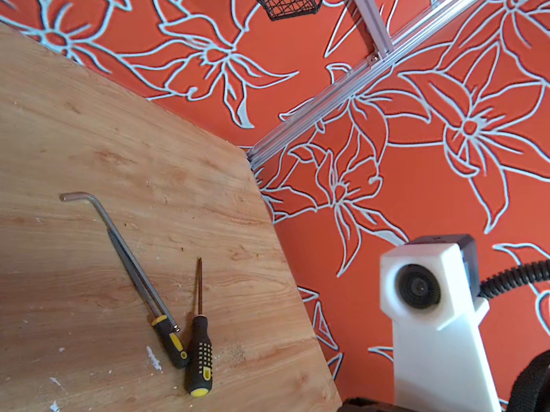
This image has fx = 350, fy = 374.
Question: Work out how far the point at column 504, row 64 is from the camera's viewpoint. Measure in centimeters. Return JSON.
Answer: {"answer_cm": 64.8}

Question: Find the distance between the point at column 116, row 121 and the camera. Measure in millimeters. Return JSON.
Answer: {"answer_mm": 565}

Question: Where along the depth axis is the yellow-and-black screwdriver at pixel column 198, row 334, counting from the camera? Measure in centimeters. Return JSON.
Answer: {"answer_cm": 43.9}

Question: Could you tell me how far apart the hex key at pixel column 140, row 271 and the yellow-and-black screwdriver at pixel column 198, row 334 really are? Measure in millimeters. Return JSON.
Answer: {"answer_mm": 99}

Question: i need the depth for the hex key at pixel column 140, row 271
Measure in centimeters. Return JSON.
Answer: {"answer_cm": 44.2}

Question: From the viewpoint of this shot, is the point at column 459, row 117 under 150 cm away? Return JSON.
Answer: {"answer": true}

